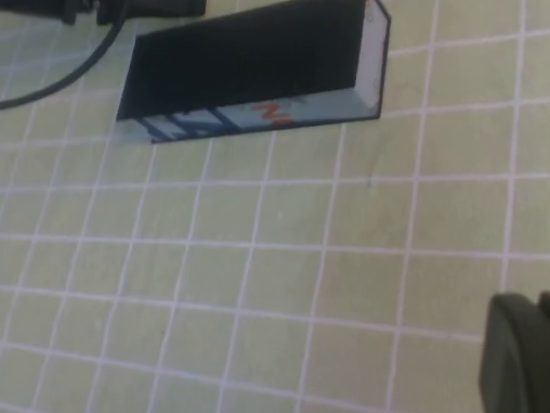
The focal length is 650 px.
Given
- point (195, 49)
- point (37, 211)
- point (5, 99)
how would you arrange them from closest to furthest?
point (195, 49) < point (37, 211) < point (5, 99)

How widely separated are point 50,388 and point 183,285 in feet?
0.397

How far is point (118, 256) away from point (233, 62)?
15.3 cm

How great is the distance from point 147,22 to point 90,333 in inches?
9.58

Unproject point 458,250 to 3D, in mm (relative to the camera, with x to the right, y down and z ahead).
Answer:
(92, 22, 328)

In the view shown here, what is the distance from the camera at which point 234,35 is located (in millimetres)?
412

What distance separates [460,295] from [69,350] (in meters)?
0.266

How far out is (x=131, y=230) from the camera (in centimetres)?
45.2

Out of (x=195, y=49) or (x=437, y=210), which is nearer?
(x=437, y=210)

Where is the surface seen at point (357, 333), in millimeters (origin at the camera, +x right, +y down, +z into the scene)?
(43, 66, 340)

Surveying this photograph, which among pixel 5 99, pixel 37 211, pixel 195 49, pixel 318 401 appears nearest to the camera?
pixel 318 401

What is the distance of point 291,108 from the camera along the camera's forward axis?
1.264ft

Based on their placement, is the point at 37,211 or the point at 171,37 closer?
the point at 171,37

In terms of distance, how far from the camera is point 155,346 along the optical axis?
406 mm

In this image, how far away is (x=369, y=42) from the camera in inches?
14.47

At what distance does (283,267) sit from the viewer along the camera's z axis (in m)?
0.378

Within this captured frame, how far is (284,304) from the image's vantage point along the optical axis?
36.9 centimetres

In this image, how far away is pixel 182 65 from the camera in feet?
1.404

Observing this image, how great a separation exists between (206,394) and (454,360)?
14.5 centimetres

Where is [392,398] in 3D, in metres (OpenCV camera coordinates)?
(0.057, 0.094, 0.319)

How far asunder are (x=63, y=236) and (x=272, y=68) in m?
0.212

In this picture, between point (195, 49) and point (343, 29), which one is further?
point (195, 49)

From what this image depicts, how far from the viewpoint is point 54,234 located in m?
0.494
